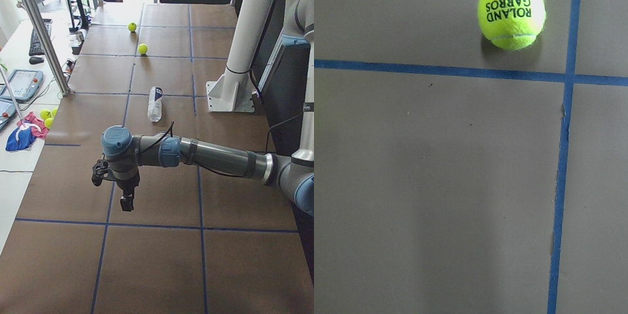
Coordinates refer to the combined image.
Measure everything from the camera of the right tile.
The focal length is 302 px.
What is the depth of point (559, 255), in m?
0.360
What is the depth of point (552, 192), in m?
0.356
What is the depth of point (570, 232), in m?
0.358
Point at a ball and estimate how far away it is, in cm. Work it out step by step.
Pixel: (512, 22)
Edges: (479, 24), (543, 24)
Size in pixels = 543 - 479 = 64 px
Actual size ≈ 6.6 cm
Distance from the camera = focal length · actual size / size in pixels = 302 · 6.6 / 64 = 31.1 cm
